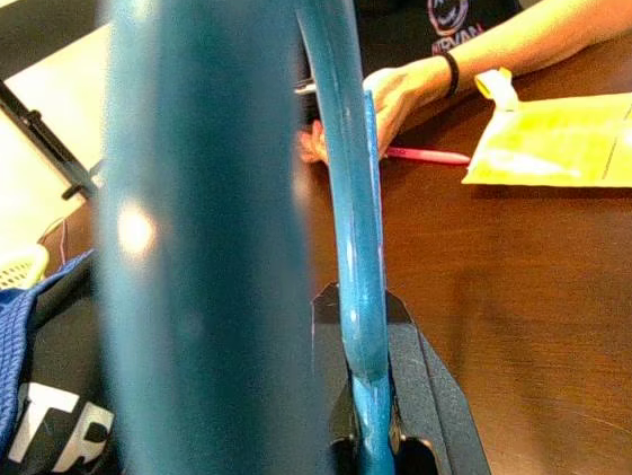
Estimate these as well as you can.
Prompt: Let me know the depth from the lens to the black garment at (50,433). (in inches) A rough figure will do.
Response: The depth is 8 in.

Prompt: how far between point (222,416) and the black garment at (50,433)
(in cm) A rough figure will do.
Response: Somewhere around 22 cm.

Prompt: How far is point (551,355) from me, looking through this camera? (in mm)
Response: That's 224 mm.

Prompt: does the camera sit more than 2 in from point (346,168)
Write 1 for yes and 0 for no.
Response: 1

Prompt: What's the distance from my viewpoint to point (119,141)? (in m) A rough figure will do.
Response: 0.04 m, roughly.

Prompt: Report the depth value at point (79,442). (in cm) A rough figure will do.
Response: It's 22 cm away.

